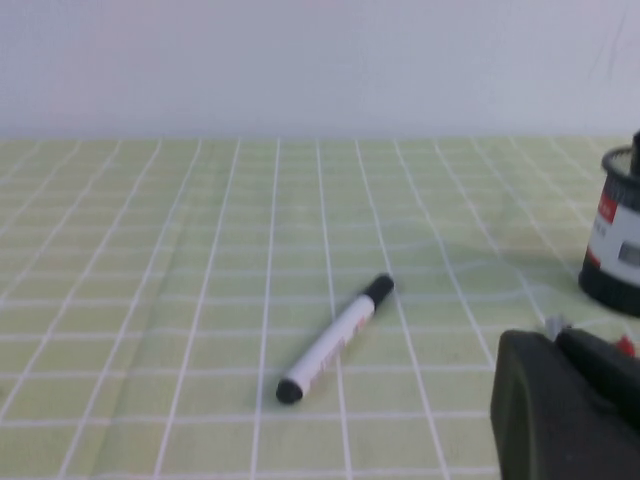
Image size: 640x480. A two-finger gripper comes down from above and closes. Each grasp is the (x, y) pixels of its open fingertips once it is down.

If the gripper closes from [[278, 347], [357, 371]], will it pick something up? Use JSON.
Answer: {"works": true}

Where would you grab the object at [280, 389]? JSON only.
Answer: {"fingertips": [[297, 336], [351, 365]]}

